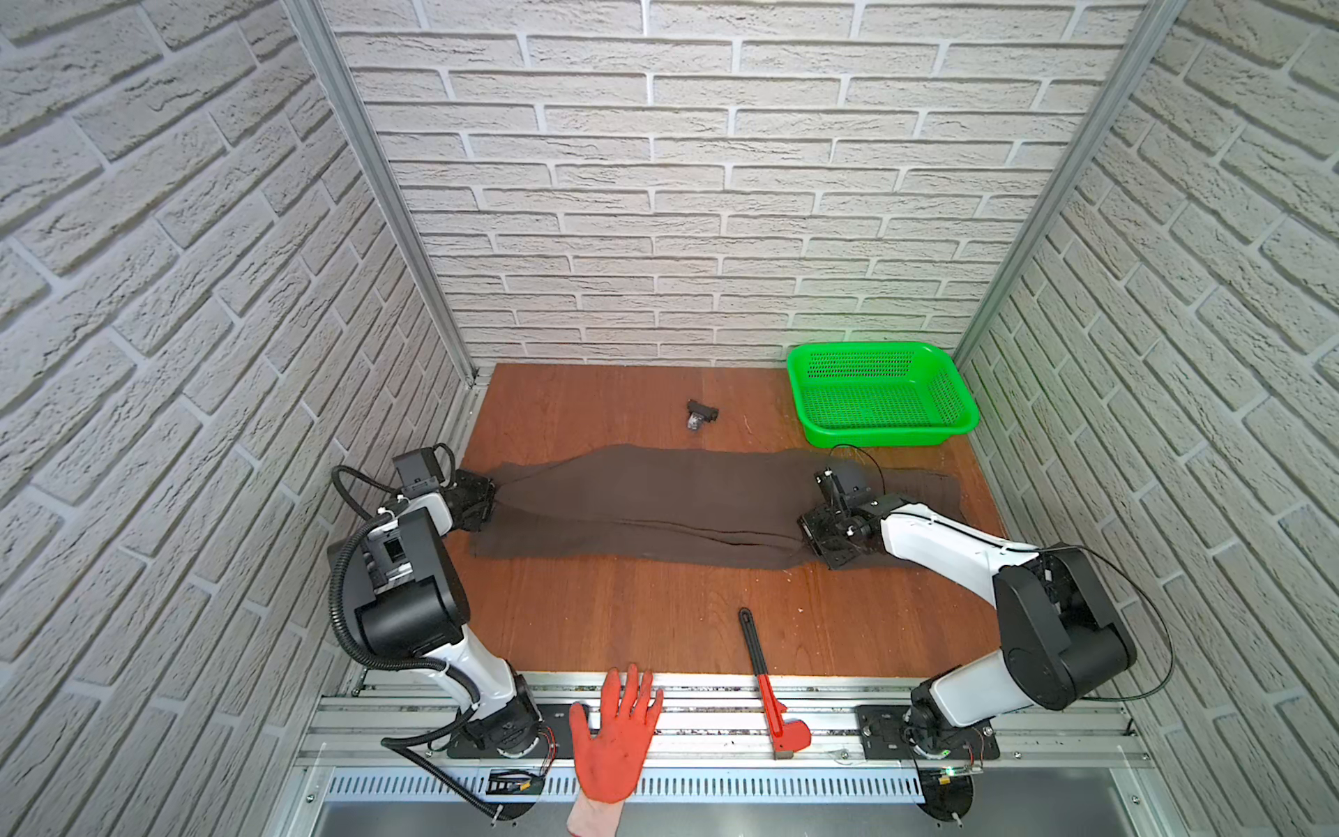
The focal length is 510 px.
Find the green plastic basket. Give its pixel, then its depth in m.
(903, 393), 1.219 m
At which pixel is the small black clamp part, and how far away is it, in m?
(697, 413), 1.139 m
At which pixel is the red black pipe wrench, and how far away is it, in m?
(787, 736), 0.743 m
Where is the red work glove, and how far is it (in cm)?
(618, 754), 71.8 cm
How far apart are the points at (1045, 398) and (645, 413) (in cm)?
80.5
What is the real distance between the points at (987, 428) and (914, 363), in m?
0.217
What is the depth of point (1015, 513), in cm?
104.7
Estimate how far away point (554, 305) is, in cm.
113.8
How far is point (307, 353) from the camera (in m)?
0.738
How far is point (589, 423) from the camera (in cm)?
114.3
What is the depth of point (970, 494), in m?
1.043
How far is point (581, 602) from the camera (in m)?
0.884
